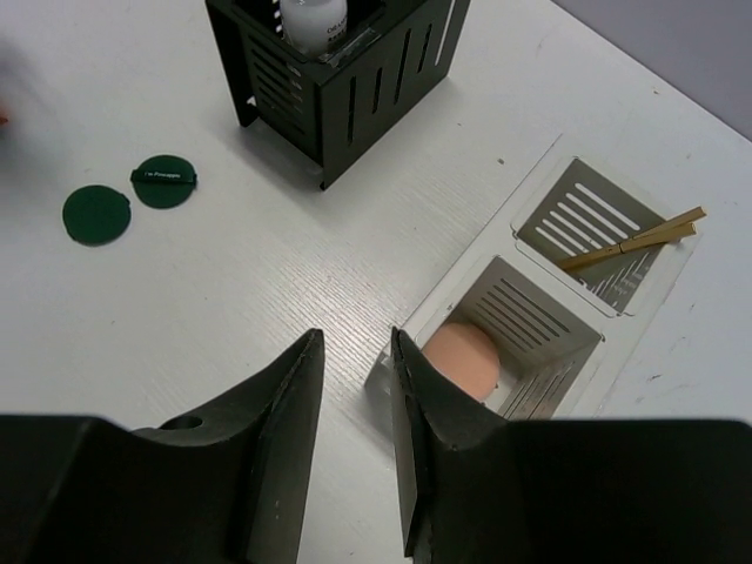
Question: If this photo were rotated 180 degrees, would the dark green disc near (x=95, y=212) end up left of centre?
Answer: no

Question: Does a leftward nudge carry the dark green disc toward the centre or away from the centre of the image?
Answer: away from the centre

